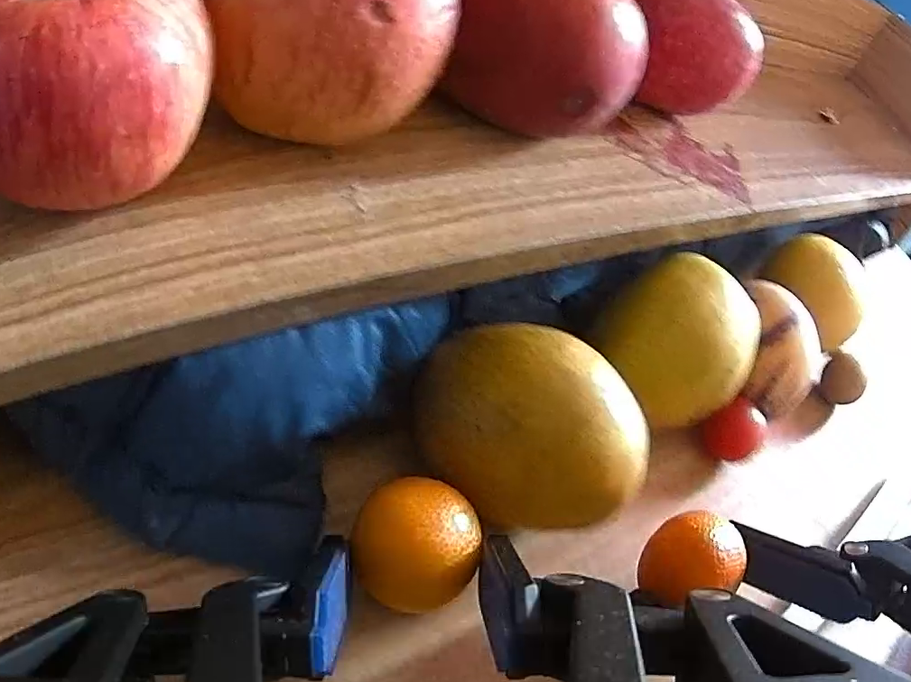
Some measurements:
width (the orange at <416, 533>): 28 mm.
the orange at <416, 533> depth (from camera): 140 mm.
